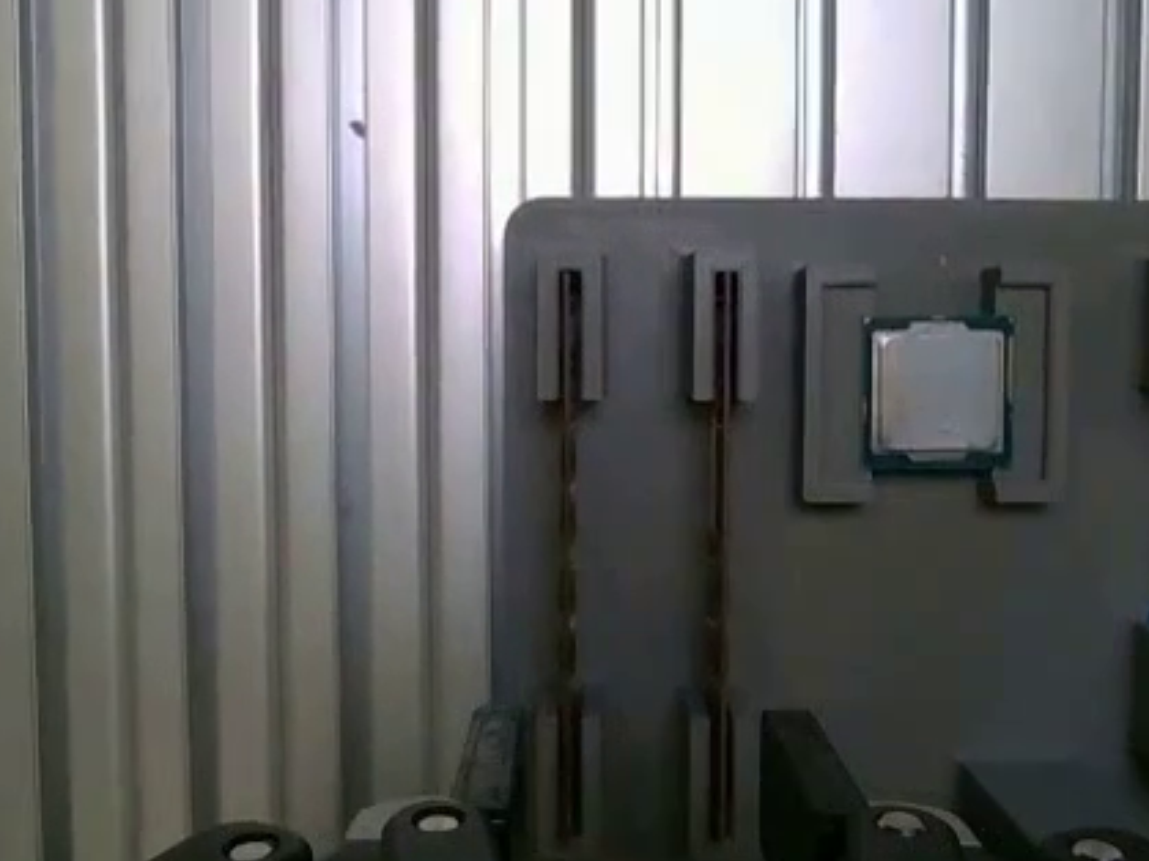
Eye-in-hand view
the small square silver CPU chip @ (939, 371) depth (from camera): 258 millimeters
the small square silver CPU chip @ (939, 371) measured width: 34 millimeters
